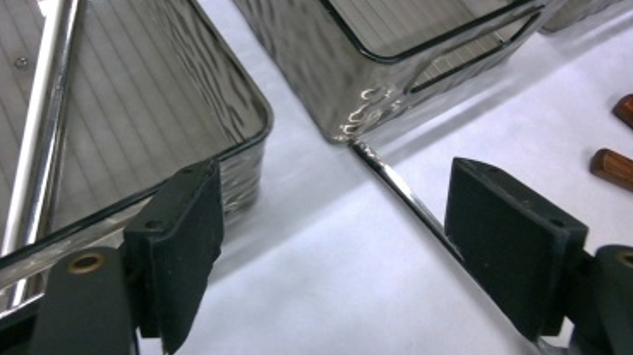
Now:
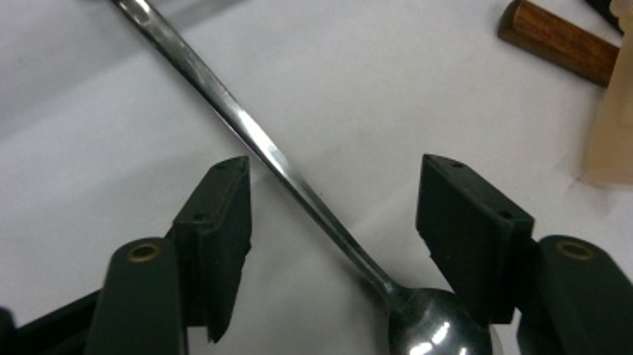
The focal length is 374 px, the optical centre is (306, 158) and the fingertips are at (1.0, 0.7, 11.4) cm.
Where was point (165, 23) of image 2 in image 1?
[382, 161]
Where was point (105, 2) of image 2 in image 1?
[346, 148]
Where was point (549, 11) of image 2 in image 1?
[629, 158]
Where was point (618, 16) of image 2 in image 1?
out of view
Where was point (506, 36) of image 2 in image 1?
[598, 174]
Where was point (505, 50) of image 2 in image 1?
[597, 182]
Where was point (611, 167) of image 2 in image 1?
out of view
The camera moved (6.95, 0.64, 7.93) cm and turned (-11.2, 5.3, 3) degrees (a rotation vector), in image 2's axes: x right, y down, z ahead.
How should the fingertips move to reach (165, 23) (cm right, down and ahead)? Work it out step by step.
In image 1: (382, 161)
Lens distortion: small
With the camera's turn undone = (382, 161) rotated by (11.2, -5.3, -3) degrees = (346, 84)
Parallax in x = 346 - 165 = 181 px
Pixels from centre = 346 - 306 = 40 px
Depth = (focal length * move right - pixels from centre * move ahead) / parallax = (374 * 6.95 - 40 * 7.93) / 181 = (2599.3 - 317.2) / 181 = 2282.1 / 181 = 12.6 cm
Right of the camera = (x - centre x) * depth / focal length = (165 - 306) * 12.6 / 374 = -4.8 cm
Down from the camera = (y - centre y) * depth / focal length = (23 - 158) * 12.6 / 374 = -4.5 cm
Offset = (right, down, depth) - fingertips = (-4.8, -4.5, 12.6) - (1.0, 0.7, 11.4) = (-5.8, -5.2, 1.2) cm
Would the fingertips close on that exact spot? no
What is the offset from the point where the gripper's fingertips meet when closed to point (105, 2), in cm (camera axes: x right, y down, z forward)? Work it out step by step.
In image 1: (346, 148)
Lens distortion: small
With the camera's turn undone = (346, 148) rotated by (11.2, -5.3, -3) degrees = (309, 73)
Parallax in x = 309 - 105 = 204 px
Pixels from centre = 309 - 306 = 3 px
Depth = (focal length * move right - pixels from centre * move ahead) / parallax = (374 * 6.95 - 3 * 7.93) / 204 = (2599.3 - 23.79) / 204 = 2575.51 / 204 = 12.6 cm
Right of the camera = (x - centre x) * depth / focal length = (105 - 306) * 12.6 / 374 = -6.8 cm
Down from the camera = (y - centre y) * depth / focal length = (2 - 158) * 12.6 / 374 = -5.3 cm
Offset = (right, down, depth) - fingertips = (-6.8, -5.3, 12.6) - (1.0, 0.7, 11.4) = (-7.8, -6.0, 1.2) cm
Would the fingertips close on that exact spot? no
